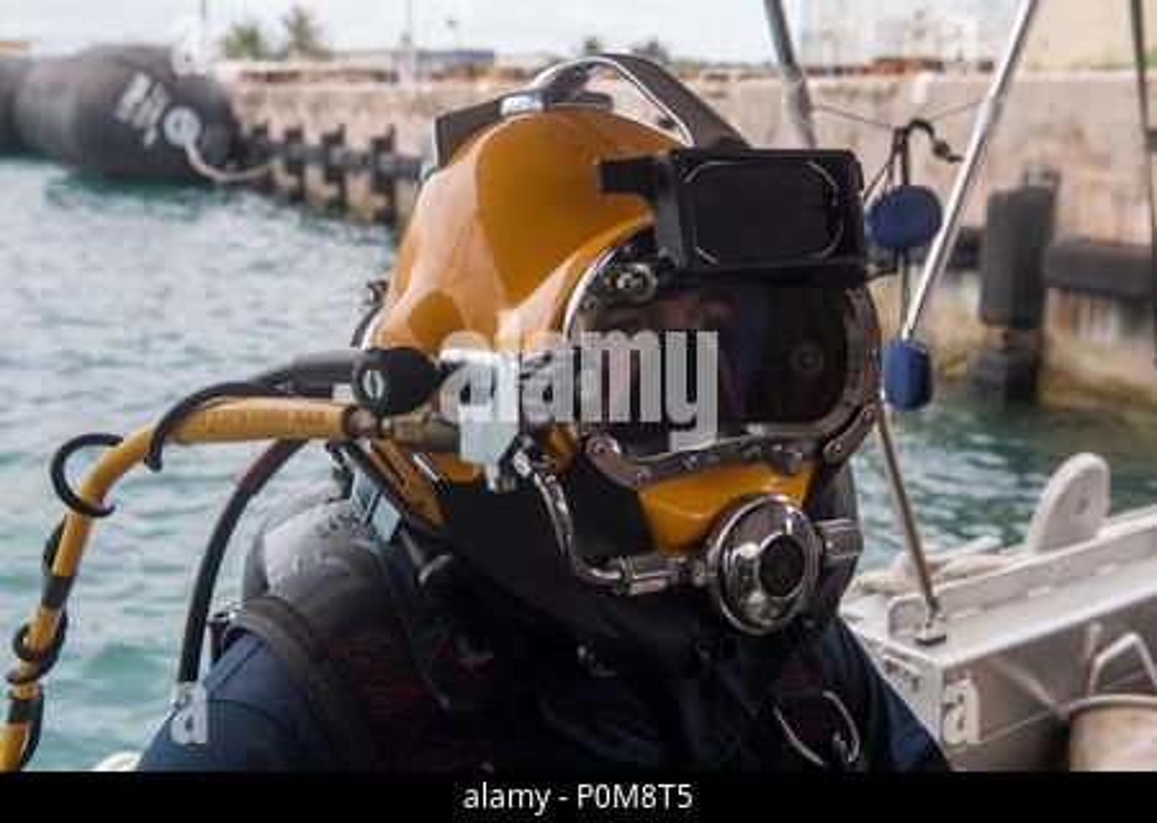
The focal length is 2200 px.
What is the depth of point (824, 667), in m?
1.808
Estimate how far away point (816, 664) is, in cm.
179.6
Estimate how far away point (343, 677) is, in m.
1.547
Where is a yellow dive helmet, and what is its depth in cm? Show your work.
Location: (623, 255)
Opposite edges: (572, 65), (705, 651)
Size in the image = sqrt((705 - 572)^2 + (651 - 65)^2) = 601 px
Physical size: about 43.6 cm
Depth = focal length * physical size / size in the image = 2200 * 43.6 / 601 = 159.6 cm
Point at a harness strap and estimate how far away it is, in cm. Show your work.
Location: (356, 664)
Opposite edges: (294, 574), (428, 767)
Size in the image = sqrt((428 - 294)^2 + (767 - 574)^2) = 235 px
Physical size: about 16.7 cm
Depth = focal length * physical size / size in the image = 2200 * 16.7 / 235 = 156.3 cm
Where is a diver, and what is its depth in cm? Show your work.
Location: (587, 505)
Opposite edges: (417, 767), (772, 158)
Size in the image = sqrt((772 - 417)^2 + (767 - 158)^2) = 705 px
Physical size: about 51.4 cm
Depth = focal length * physical size / size in the image = 2200 * 51.4 / 705 = 160.4 cm
